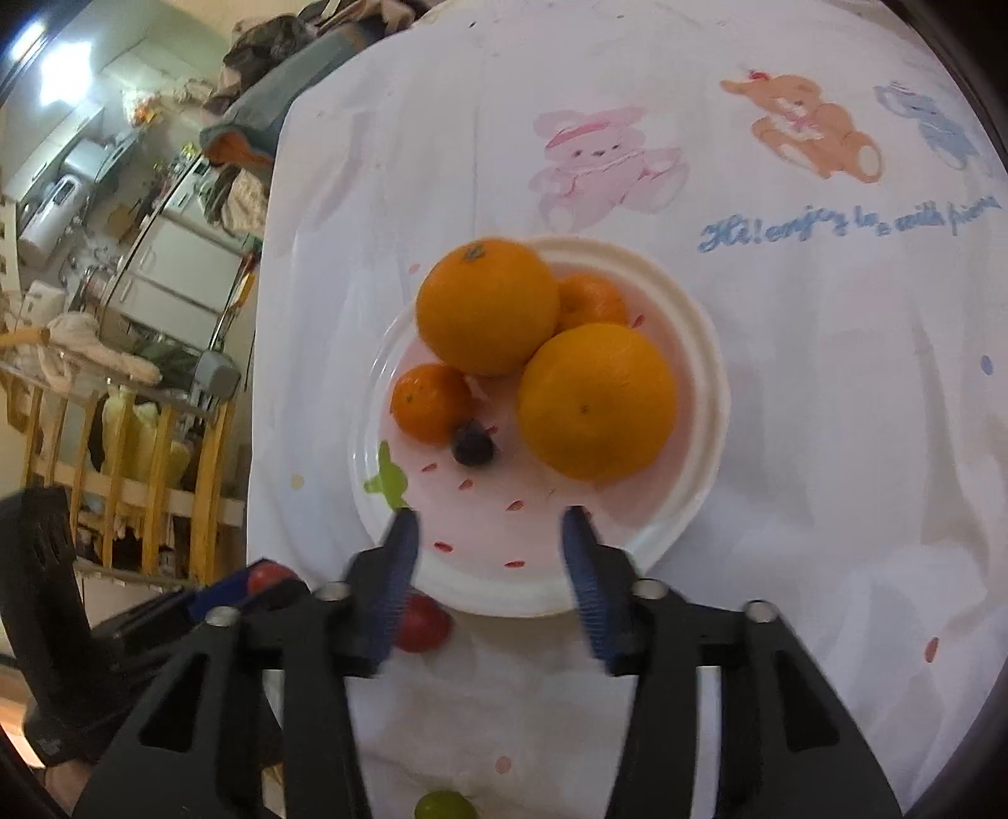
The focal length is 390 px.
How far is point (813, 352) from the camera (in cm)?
12.5
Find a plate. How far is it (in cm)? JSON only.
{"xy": [491, 558], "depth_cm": 17.5}
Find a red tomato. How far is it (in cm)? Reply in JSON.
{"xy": [268, 572], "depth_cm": 16.1}
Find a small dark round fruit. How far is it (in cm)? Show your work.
Position in the image: (474, 447)
Endpoints: (459, 426), (483, 465)
Span in pixels = √((483 - 459)² + (465 - 426)²) = 46 px
True span ≈ 2.3 cm
Distance from the camera = focal length × true span / span in pixels = 390 × 2.3 / 46 = 19.5 cm
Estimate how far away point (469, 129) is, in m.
0.29
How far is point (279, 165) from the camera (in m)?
0.35
